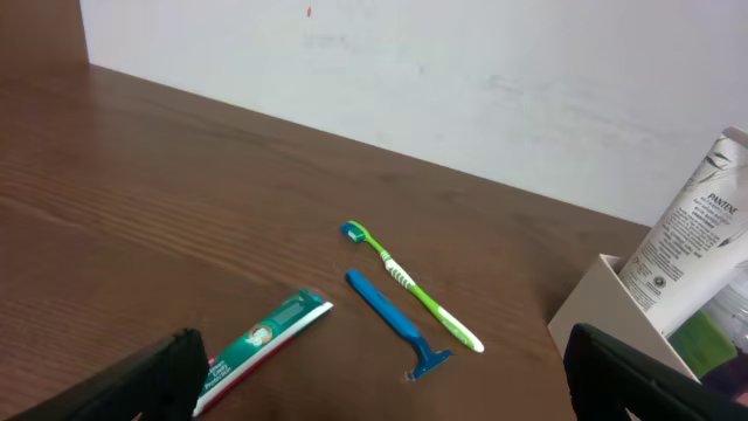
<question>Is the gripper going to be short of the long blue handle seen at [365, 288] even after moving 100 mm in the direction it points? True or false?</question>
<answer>true</answer>
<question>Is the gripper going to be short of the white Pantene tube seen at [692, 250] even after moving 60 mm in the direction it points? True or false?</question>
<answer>true</answer>
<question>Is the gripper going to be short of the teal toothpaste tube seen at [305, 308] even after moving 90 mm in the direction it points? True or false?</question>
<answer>true</answer>
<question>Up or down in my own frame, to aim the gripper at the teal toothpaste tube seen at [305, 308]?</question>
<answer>Go down.</answer>
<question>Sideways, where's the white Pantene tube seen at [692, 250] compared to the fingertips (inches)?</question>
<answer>8.3 in to the right, roughly.</answer>
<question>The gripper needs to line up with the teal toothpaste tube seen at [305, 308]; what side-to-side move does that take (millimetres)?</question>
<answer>About 55 mm to the left.</answer>
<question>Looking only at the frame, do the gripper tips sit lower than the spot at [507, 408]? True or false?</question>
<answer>False.</answer>
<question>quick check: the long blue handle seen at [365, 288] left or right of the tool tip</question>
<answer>I'd say left.</answer>
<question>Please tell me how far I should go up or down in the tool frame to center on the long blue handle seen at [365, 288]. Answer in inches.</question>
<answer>It's 5.2 in down in the gripper's frame.</answer>
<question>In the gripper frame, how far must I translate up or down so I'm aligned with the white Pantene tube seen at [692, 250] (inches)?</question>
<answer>You'd move 2.4 in down.</answer>
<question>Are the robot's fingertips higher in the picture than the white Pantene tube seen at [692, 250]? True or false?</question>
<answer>False.</answer>
